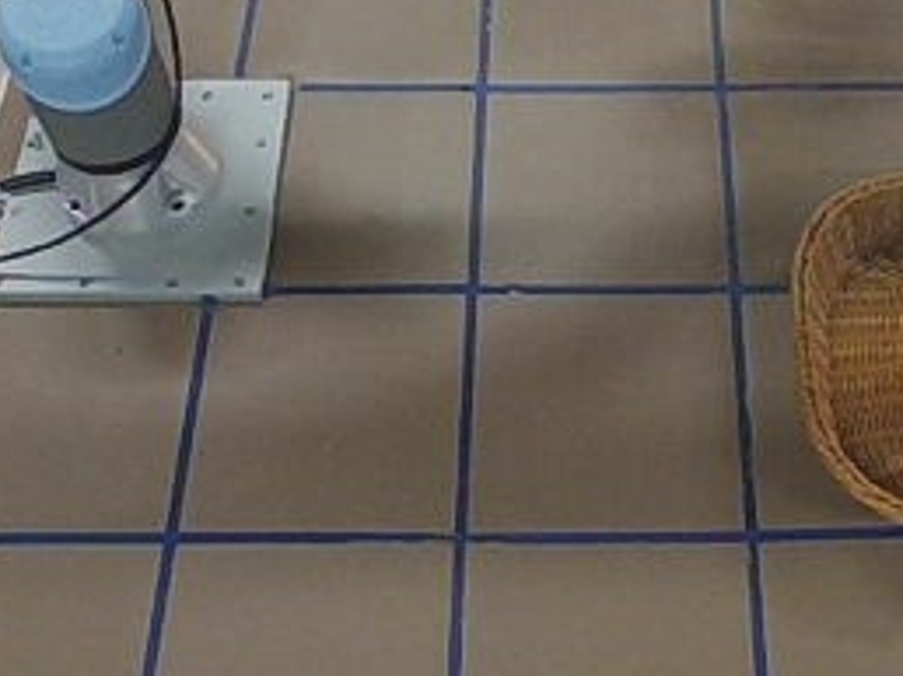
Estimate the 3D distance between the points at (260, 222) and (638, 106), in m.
0.383
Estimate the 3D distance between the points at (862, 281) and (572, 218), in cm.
27.6
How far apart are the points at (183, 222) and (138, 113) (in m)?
0.135
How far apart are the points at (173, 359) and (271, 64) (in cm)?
34.2
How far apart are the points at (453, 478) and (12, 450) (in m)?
0.378
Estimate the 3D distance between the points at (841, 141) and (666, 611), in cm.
50.7
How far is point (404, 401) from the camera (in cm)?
112.3
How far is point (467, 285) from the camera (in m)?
1.183
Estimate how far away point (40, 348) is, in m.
1.152
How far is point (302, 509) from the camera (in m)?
1.076
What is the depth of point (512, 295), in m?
1.179
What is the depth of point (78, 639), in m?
1.022
